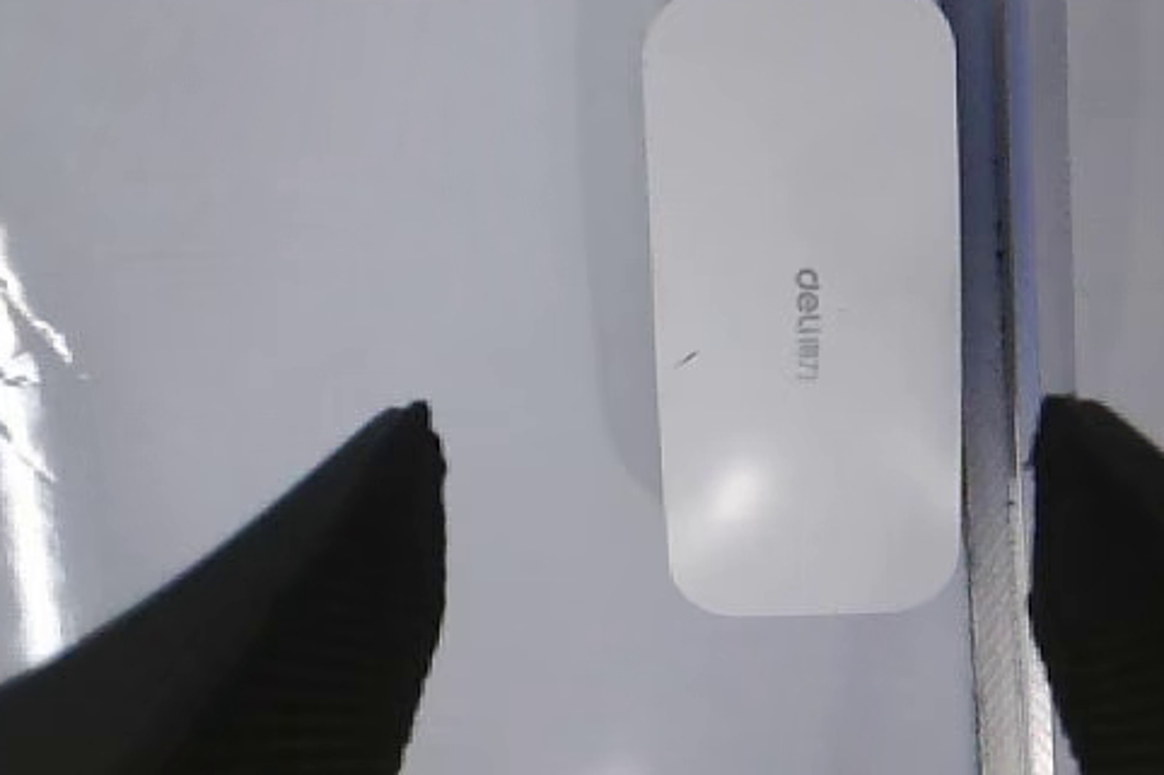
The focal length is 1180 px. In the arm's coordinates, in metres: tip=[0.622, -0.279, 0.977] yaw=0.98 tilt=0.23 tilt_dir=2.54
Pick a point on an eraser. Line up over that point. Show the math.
Eraser: at (802, 300)
Going straight down, the gripper lands at: (723, 241)
Gap right in the image ≈ 0.016 m
Gap up in the image ≈ -0.012 m
Image right, in the arm's axes = (cos(yaw), sin(yaw)) = (cos(0.98), sin(0.98)) = (0.557, 0.830)
Image up, in the arm's axes = (-sin(yaw), cos(yaw)) = (-0.830, 0.557)
Move = gap right × image right + gap up × image up = 0.016 × (0.557, 0.830) + (-0.012) × (-0.830, 0.557) = (0.019, 0.007) m
Goal = tip + move = (0.622, -0.279) + (0.019, 0.007) = (0.641, -0.272) m
Distance to move = √(0.019² + 0.007²) = 0.02025 m
Lined up before the move (within 0.02 m)? 0.02025 ≥ 0.02, so no
